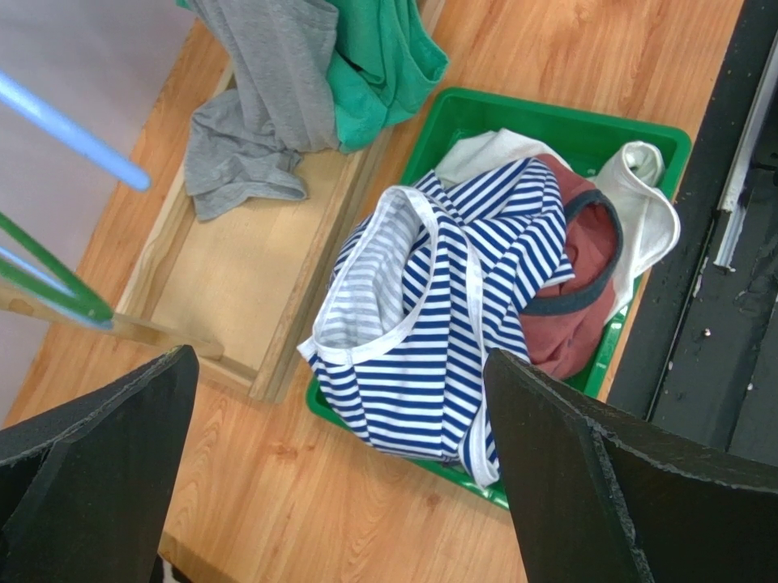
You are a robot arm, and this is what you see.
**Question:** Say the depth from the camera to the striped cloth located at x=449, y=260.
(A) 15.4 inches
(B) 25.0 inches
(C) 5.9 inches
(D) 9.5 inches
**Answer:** A

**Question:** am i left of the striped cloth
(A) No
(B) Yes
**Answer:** B

